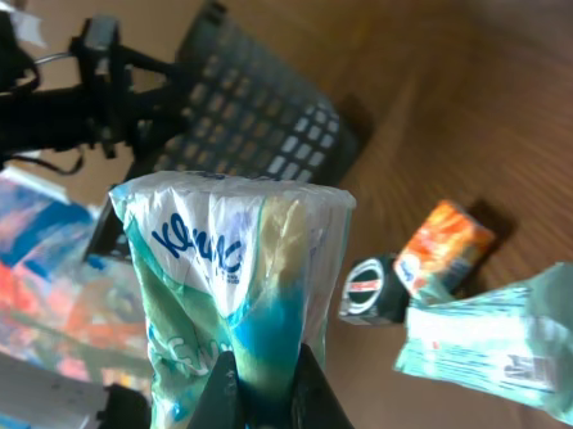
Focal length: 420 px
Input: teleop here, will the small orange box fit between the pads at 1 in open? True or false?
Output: False
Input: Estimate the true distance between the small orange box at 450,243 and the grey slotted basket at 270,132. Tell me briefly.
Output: It comes to 11.9 in.
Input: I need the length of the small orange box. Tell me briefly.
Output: I'd guess 2.8 in.
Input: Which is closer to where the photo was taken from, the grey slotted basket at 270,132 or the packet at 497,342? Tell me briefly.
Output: I'd say the packet.
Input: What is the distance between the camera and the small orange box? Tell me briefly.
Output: 12.3 in from the camera.
